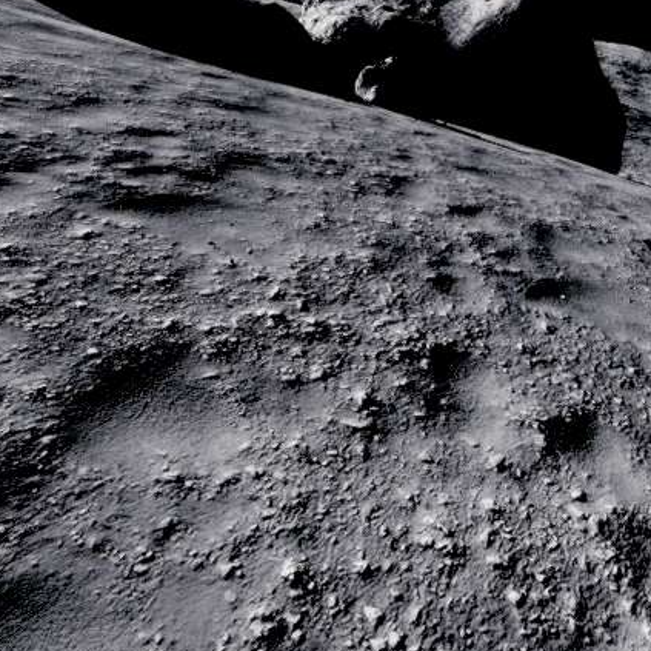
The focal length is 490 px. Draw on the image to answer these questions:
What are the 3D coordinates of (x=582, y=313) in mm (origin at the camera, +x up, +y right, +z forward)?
(115, 2689, 4997)

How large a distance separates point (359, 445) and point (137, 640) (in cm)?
149

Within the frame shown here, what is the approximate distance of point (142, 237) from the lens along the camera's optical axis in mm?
4377

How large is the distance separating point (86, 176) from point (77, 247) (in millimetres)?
1384

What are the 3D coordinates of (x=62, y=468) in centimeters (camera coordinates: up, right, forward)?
(-70, -127, 242)

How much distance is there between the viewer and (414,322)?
4.17m

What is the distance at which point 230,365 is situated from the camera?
3269 mm

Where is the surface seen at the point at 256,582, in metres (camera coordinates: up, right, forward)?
(-1.15, -0.31, 2.11)

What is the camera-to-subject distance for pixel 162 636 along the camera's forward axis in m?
1.87

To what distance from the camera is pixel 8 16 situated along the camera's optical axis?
9464 millimetres

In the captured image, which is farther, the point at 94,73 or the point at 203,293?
the point at 94,73

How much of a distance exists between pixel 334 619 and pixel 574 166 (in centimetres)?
1441

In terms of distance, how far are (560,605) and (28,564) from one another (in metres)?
2.44

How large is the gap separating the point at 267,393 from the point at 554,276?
13.3ft

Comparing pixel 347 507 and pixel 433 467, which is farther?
pixel 433 467

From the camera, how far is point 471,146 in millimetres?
10376

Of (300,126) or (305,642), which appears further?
(300,126)

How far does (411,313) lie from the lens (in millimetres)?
4284

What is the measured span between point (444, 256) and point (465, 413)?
2508 mm

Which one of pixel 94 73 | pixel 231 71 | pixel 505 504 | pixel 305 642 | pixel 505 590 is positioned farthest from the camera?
pixel 231 71

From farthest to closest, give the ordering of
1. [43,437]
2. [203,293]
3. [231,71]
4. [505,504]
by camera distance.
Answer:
1. [231,71]
2. [203,293]
3. [505,504]
4. [43,437]

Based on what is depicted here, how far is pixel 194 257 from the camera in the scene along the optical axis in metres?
4.29

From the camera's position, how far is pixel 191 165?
5.92m
